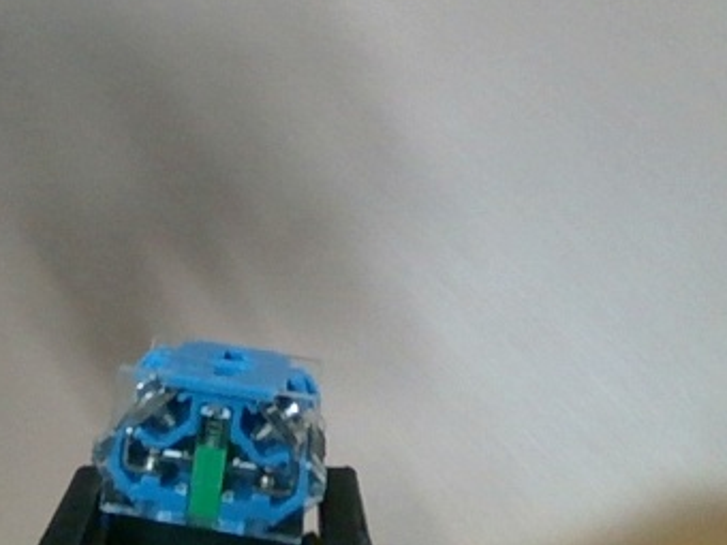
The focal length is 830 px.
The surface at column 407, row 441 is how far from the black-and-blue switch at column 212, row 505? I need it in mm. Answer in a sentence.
In the real scene, the black-and-blue switch at column 212, row 505 and the surface at column 407, row 441 are separated by 141 mm, point to point.
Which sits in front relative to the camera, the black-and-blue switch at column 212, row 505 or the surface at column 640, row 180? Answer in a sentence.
Of the black-and-blue switch at column 212, row 505 and the surface at column 640, row 180, the one in front from the camera's view is the black-and-blue switch at column 212, row 505.
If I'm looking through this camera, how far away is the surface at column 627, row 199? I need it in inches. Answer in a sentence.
From the lens, the surface at column 627, row 199 is about 9.9 in away.
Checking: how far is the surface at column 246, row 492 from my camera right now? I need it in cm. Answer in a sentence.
The surface at column 246, row 492 appears at a camera distance of 12.5 cm.
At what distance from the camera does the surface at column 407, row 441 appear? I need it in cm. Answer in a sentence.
Relative to the camera, the surface at column 407, row 441 sits at a depth of 25.9 cm.
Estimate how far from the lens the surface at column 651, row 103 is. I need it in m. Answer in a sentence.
The z-distance from the camera to the surface at column 651, row 103 is 0.247 m.
